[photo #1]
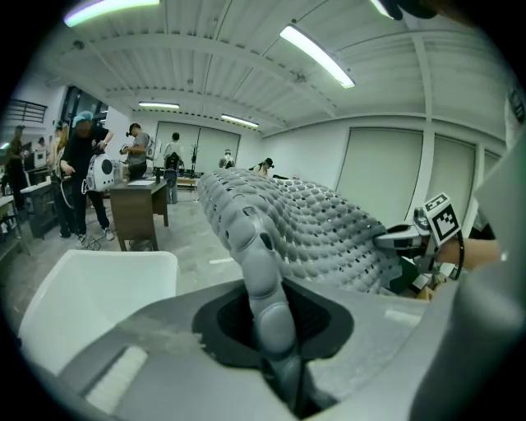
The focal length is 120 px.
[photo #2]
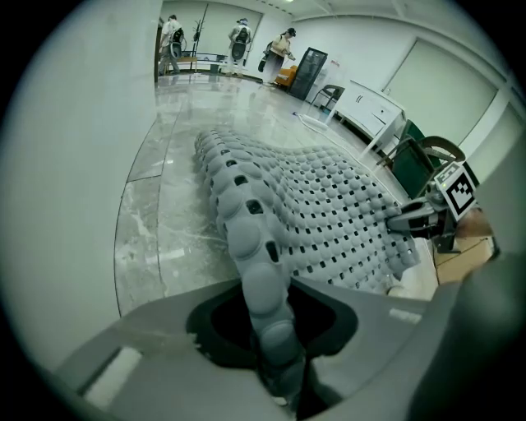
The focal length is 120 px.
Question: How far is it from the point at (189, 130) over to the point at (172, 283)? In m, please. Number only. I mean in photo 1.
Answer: 4.88

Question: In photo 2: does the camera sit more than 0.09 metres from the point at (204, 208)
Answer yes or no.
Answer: yes

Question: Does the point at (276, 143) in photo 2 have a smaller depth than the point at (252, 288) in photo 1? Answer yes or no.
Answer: no

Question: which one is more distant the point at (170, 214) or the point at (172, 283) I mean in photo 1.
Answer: point at (170, 214)

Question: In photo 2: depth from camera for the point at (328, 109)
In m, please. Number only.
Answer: 1.77

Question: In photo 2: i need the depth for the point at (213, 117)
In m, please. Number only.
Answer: 0.32

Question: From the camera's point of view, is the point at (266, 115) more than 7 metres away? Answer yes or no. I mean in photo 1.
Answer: no

